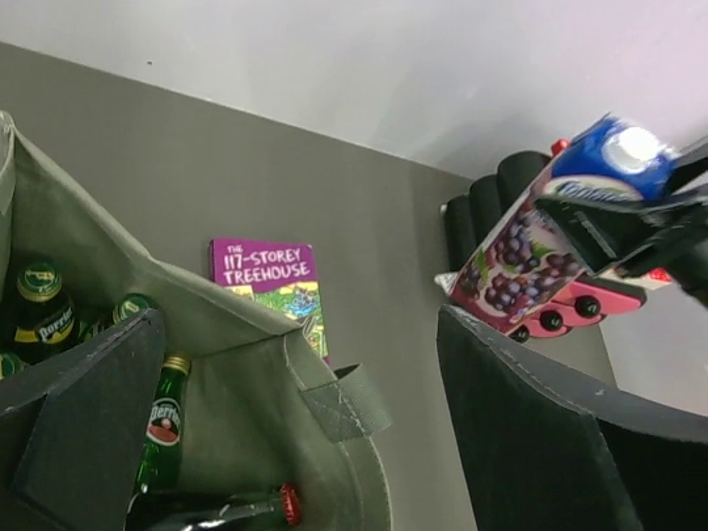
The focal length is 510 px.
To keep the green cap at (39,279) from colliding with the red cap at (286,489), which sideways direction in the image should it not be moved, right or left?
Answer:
right
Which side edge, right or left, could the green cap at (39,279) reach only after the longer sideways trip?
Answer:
right
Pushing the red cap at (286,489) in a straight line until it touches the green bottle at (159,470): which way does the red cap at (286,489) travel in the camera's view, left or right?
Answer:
left
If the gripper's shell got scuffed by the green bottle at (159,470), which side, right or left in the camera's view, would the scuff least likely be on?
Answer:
right
